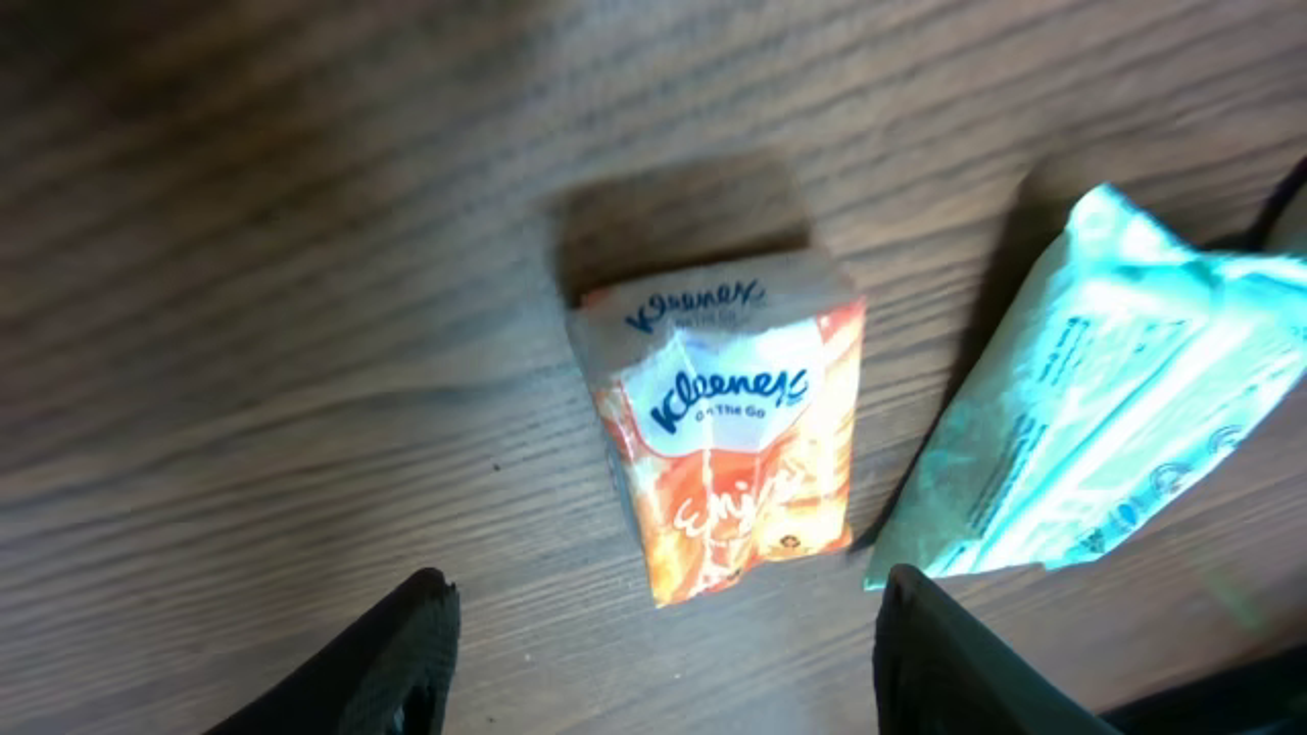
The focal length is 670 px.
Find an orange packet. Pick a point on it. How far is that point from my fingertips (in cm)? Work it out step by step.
Where the fingertips would meet: pixel (648, 604), depth ≈ 9.5 cm
Orange packet: pixel (719, 346), depth ≈ 11.3 cm
Forward = object depth − fingertip depth = 11.3 − 9.5 = 1.8 cm
Right of the fingertips ≈ 1.2 cm
Down from the fingertips ≈ -3.8 cm
Total distance = √(forward² + right² + down²) = √(1.8² + 1.2² + (-3.8)²) = 4.4 cm
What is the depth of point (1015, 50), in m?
0.122
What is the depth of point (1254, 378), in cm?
15.1
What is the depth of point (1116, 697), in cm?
37.8
